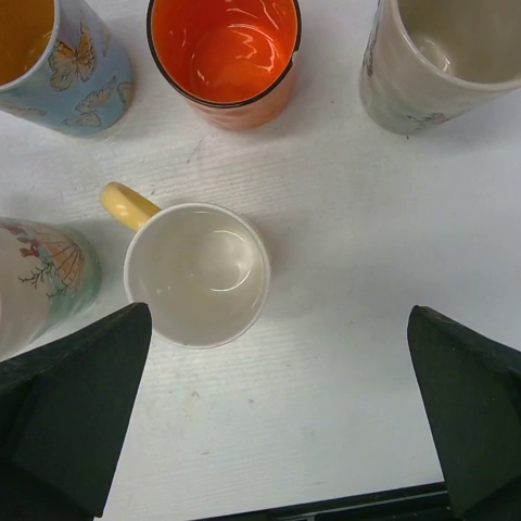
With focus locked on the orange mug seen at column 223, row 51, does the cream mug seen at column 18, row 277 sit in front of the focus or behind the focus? in front of the focus
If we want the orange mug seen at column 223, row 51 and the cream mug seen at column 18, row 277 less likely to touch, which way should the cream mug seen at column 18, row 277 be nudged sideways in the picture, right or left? left
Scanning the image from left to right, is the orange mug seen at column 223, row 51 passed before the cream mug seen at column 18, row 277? no
